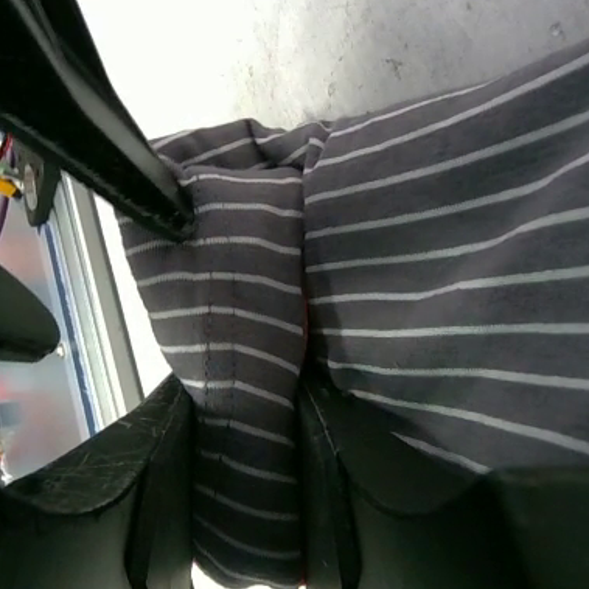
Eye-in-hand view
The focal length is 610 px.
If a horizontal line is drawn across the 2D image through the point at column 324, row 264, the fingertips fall below it.
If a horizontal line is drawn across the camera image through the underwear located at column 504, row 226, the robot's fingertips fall below it.
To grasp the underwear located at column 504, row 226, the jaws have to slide right.
